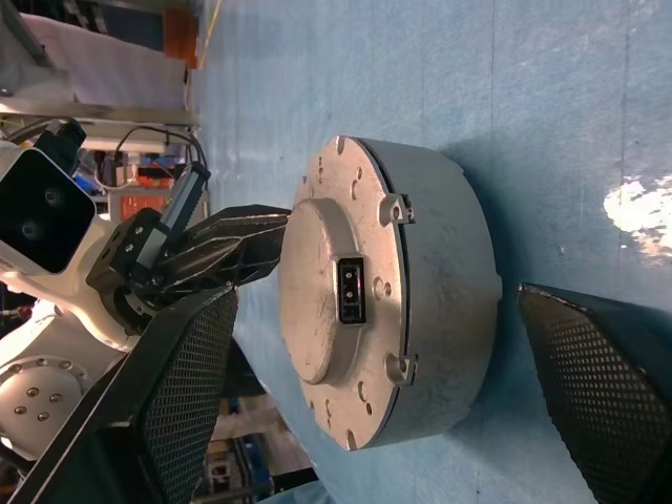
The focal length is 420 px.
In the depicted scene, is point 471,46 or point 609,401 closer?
point 609,401

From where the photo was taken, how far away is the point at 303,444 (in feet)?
0.998

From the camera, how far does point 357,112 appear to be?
0.203 metres

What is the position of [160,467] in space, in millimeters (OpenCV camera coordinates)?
(-25, 32, 62)

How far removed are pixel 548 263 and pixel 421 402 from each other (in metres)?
0.048

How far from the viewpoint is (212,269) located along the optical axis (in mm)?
162

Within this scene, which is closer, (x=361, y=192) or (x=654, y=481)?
(x=654, y=481)

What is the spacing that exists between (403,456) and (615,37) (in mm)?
157

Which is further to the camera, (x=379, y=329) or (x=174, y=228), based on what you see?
(x=174, y=228)

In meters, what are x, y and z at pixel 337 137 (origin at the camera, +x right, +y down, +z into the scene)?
(0.002, -0.036, 0.129)

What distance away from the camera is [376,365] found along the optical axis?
0.352 ft

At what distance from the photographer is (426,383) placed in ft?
0.335

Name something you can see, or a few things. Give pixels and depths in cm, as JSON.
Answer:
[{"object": "housing wall", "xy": [447, 316], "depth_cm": 10.0}]

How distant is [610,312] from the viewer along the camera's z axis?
0.073 meters

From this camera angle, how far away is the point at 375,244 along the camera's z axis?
0.106 m

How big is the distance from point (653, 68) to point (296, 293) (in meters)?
0.107

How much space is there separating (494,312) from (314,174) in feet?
0.249

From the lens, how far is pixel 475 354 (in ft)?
0.342
